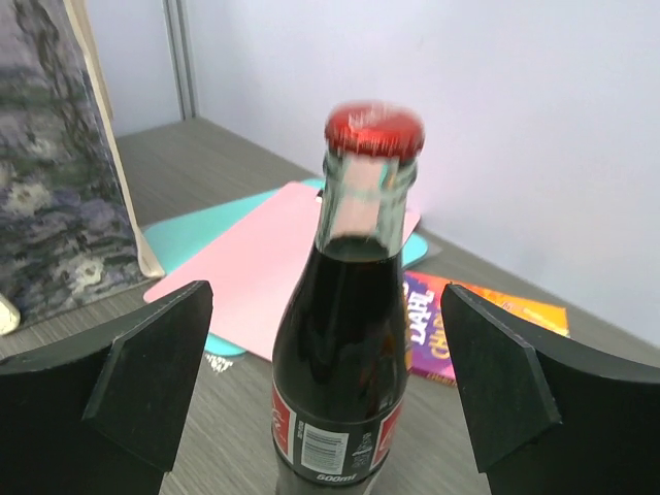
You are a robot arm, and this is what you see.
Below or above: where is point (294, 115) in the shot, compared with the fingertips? Above.
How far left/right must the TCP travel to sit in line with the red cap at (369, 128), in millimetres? Right by 13 mm.
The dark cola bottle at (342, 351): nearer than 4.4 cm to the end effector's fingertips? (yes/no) Yes.
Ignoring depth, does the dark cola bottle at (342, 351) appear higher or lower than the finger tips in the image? Lower.
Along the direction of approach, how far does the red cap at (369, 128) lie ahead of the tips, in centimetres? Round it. 1 cm.
